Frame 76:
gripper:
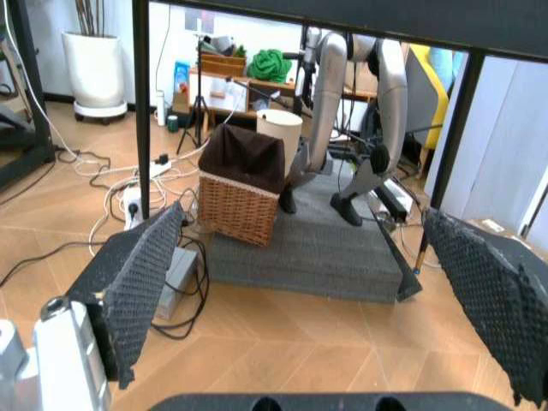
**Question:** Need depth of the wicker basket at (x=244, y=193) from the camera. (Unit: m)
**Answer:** Around 1.03 m

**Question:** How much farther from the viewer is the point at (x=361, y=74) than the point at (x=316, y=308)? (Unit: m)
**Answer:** Around 1.25 m

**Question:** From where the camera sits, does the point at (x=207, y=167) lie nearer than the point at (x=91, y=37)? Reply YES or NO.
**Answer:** YES

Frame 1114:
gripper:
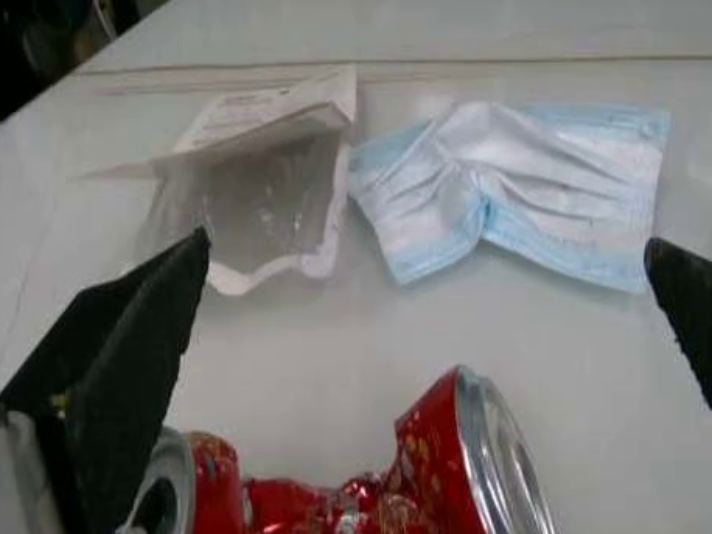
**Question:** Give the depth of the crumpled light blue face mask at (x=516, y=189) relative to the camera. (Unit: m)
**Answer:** Around 0.25 m

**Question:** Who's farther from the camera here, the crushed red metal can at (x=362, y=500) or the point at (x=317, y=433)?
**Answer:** The point at (x=317, y=433)

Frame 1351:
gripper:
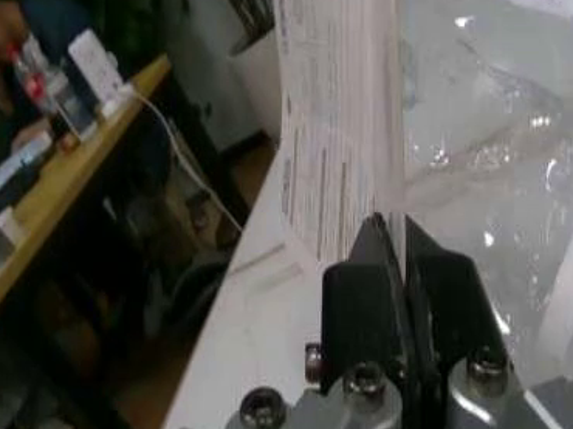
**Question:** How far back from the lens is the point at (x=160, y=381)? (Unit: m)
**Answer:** Around 1.95 m

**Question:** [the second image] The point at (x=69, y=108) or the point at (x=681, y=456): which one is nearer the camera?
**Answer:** The point at (x=681, y=456)

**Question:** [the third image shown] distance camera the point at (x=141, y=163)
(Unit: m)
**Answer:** Around 1.93 m

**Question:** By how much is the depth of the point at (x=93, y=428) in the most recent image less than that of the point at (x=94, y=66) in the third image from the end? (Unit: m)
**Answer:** 0.97 m

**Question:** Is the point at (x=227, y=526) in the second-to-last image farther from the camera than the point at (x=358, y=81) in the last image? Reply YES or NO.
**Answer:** NO

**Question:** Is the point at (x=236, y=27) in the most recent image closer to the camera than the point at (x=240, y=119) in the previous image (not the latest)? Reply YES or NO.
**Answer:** NO

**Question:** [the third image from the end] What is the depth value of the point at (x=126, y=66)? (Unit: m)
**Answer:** Around 2.48 m

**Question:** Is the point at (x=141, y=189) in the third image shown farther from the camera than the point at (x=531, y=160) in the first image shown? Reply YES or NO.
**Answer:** YES

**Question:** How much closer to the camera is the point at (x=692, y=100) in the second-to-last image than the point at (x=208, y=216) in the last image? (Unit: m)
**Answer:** 1.98 m

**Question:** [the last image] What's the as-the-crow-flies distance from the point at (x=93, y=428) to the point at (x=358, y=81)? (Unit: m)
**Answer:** Around 1.10 m

